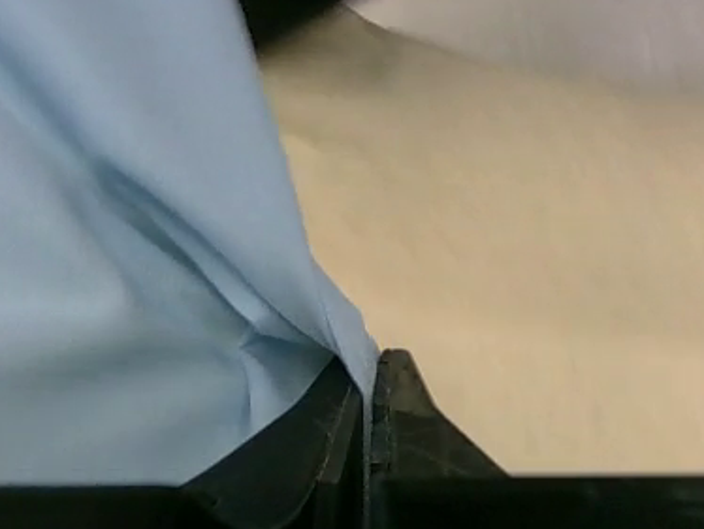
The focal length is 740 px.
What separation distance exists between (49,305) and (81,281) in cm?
1.0

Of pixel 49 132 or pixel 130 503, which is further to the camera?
pixel 49 132

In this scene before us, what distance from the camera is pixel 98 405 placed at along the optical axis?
7.48 inches

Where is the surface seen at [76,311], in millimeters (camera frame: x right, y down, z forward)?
(-69, 12, 189)

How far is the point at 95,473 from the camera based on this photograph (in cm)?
18.8

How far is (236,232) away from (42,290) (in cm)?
5.9

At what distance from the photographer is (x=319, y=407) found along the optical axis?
109 millimetres

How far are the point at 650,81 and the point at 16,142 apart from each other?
276 millimetres

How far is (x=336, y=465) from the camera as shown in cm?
8.6

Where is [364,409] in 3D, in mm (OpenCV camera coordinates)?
(2, 22, 109)

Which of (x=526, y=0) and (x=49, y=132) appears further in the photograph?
(x=526, y=0)

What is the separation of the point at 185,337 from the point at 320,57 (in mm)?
126

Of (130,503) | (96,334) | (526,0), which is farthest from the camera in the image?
(526,0)

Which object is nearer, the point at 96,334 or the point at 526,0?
the point at 96,334

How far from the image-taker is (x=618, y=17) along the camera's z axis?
0.347 meters

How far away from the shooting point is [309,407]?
0.359ft

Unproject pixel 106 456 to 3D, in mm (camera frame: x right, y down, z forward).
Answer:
(-62, 49, 188)

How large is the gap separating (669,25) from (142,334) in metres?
0.291

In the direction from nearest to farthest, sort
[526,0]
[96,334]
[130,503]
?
[130,503]
[96,334]
[526,0]

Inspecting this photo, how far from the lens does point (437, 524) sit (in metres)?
0.032

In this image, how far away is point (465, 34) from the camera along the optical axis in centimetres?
34.4

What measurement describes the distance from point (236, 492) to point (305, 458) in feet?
0.043

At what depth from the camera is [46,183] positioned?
0.193m
